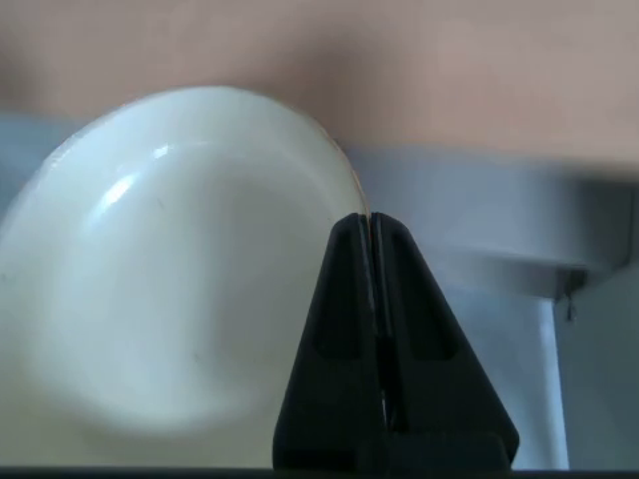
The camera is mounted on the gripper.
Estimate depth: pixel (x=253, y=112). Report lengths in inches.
6.8 inches

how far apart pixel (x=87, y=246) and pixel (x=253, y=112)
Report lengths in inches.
3.4 inches

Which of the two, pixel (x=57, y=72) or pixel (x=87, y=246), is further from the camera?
Pixel (x=57, y=72)

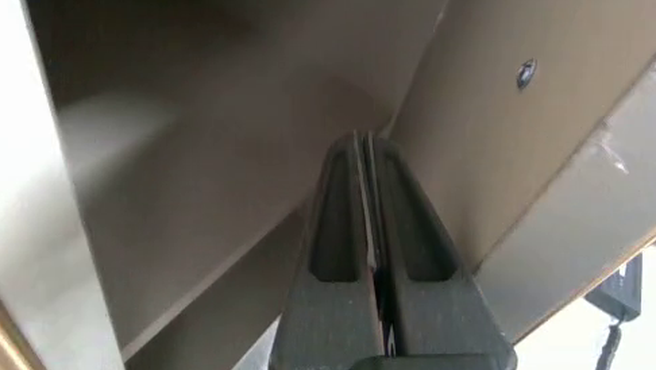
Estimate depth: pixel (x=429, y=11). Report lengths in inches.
14.6 inches

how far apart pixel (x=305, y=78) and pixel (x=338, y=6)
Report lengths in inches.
3.0 inches

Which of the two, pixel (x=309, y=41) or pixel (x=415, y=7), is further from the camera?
Pixel (x=309, y=41)

